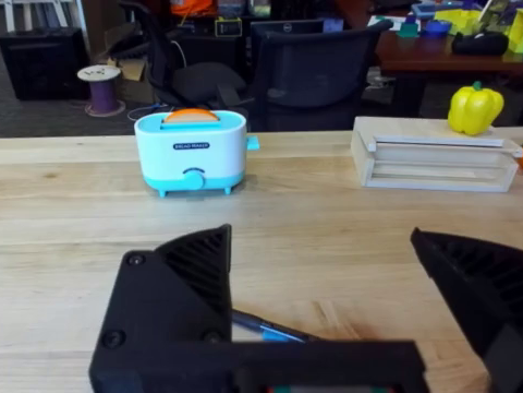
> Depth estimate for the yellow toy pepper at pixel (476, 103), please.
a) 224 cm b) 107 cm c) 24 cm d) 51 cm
d)
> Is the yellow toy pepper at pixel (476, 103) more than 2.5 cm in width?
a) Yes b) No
a)
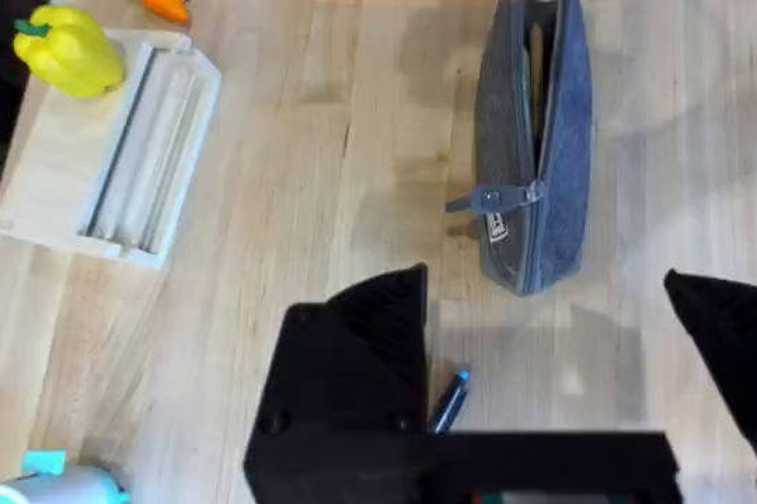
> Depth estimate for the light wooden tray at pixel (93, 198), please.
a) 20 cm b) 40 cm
b)
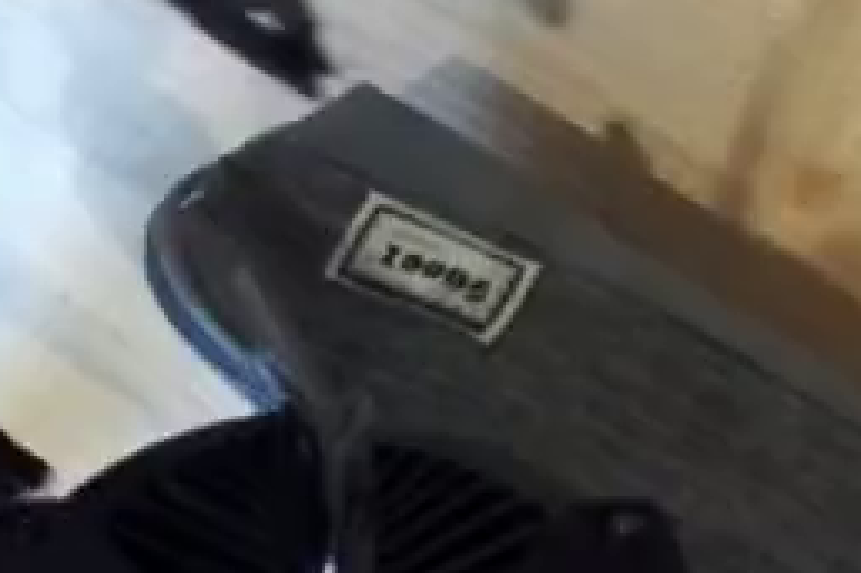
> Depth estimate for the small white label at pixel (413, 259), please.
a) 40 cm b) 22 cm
b)
